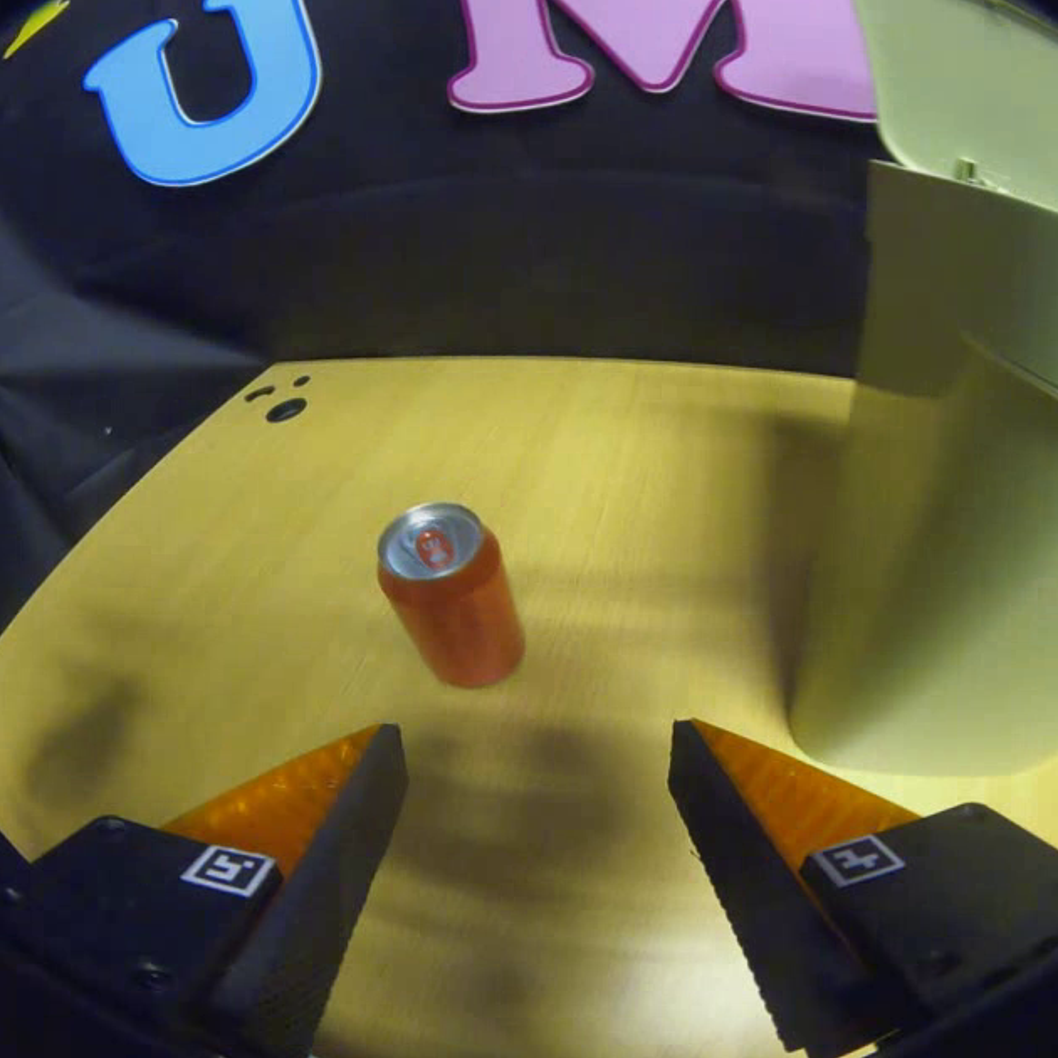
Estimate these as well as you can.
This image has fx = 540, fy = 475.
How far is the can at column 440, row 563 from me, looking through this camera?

about 24.6 centimetres

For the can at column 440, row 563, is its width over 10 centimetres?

no

